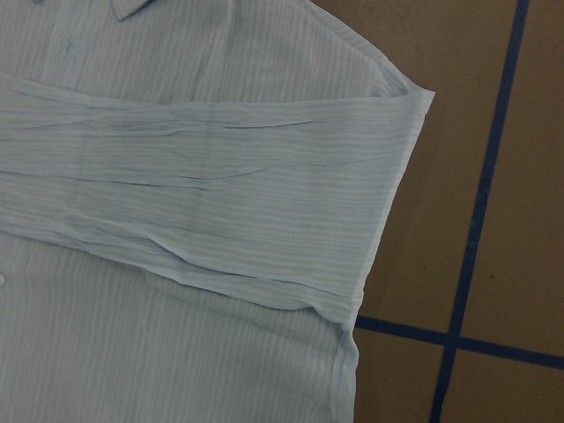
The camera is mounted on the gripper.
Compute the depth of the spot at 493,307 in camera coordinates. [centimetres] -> 33 centimetres.
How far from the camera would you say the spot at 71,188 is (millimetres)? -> 311 millimetres.
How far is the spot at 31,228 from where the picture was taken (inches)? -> 12 inches.
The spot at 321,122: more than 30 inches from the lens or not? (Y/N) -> N.
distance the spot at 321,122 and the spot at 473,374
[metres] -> 0.23 metres.
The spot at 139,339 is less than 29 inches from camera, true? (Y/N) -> Y.
